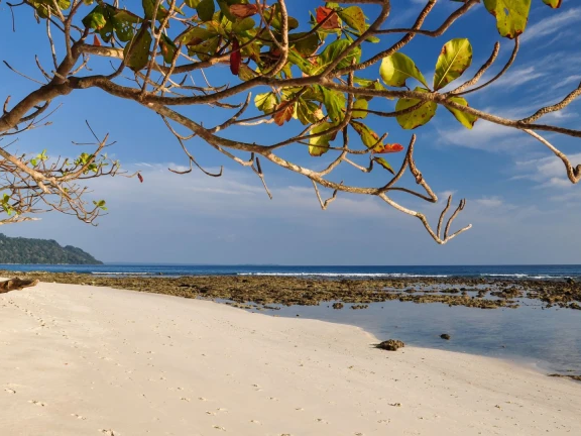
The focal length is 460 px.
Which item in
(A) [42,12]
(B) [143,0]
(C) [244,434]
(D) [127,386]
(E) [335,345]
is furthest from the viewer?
(E) [335,345]

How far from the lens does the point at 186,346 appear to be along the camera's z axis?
5.86m

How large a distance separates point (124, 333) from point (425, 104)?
594 centimetres

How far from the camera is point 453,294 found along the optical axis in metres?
21.7

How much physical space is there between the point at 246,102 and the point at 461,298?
19778mm

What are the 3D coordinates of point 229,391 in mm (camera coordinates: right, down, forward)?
(-545, 1542, 4055)

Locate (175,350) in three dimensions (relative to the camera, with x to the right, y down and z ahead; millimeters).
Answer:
(-1393, 1598, 5466)

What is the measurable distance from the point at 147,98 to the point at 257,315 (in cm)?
1067

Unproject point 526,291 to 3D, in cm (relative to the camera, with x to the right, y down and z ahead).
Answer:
(1213, 377, 2381)

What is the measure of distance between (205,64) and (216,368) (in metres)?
3.98

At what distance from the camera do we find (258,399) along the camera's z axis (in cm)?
397

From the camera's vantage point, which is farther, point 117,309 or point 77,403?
point 117,309

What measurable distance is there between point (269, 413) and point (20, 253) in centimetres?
7485

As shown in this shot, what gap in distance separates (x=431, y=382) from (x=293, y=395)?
2539mm

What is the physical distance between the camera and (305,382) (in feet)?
15.8

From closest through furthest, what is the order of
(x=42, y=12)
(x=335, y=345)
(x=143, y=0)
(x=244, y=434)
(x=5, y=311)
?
(x=143, y=0) → (x=42, y=12) → (x=244, y=434) → (x=5, y=311) → (x=335, y=345)

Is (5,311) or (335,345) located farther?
(335,345)

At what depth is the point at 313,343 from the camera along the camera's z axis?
8.01 metres

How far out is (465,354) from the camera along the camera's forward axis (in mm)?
8465

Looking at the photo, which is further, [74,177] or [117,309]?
[117,309]

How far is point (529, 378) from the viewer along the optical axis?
7.00 m

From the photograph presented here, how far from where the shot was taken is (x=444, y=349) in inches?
349

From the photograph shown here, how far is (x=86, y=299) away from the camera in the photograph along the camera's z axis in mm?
9940
